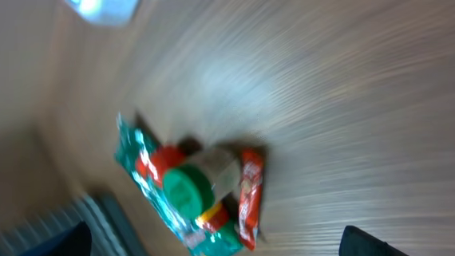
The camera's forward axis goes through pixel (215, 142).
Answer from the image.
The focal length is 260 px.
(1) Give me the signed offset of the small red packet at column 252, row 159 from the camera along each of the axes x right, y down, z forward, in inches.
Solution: (1.8, 0.8, 12.5)
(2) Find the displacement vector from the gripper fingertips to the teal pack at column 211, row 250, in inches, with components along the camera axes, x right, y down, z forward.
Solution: (-0.2, 5.7, 13.3)
